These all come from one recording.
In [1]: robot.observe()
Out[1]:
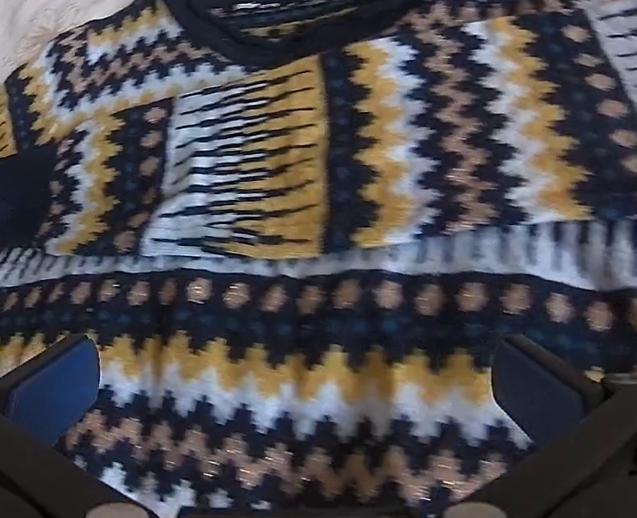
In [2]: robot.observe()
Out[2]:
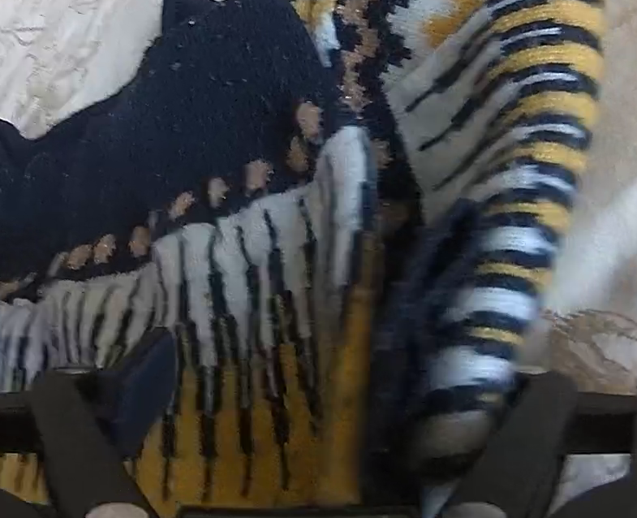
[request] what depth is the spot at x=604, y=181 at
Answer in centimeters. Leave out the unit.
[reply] 13.3
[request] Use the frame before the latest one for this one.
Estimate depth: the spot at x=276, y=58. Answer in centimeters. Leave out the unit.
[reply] 33.2
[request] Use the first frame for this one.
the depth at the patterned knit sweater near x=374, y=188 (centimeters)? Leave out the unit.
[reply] 26.0
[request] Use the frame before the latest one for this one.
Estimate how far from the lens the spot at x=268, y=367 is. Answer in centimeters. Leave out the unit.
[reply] 23.7
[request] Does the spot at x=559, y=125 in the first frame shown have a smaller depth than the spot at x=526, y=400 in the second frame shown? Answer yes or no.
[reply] No.
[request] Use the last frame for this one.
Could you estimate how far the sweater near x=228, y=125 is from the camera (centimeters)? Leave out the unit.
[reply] 20.4
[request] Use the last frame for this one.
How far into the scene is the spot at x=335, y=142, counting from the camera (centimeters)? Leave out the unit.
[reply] 16.9
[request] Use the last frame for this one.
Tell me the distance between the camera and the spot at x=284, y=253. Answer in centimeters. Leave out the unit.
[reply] 17.8
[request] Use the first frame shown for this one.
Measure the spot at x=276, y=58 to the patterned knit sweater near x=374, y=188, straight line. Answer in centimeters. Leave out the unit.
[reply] 12.0
